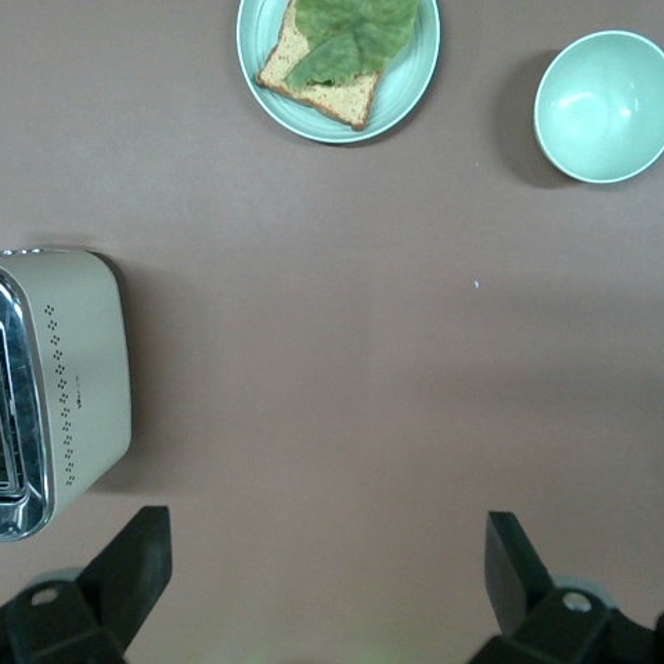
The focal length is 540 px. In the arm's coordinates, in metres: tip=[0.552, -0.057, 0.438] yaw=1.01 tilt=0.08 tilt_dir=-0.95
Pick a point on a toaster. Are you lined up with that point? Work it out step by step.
Toaster: pixel (24, 394)
Going straight down, the gripper lands at: (365, 330)
Gap right in the image ~ -0.281 m
Gap up in the image ~ -0.026 m
Image right, in the arm's axes = (cos(yaw), sin(yaw)) = (cos(1.01), sin(1.01)) = (0.532, 0.847)
Image up, in the arm's axes = (-sin(yaw), cos(yaw)) = (-0.847, 0.532)
Move = gap right * image right + gap up * image up = -0.281 * (0.532, 0.847) + (-0.026) * (-0.847, 0.532) = (-0.127, -0.252) m
Goal = tip + move = (0.552, -0.057) + (-0.127, -0.252) = (0.425, -0.309) m
Length of the move = sqrt((-0.127)**2 + (-0.252)**2) = 0.282 m
Lined up (within 0.02 m)? 0.282 >= 0.02, so no
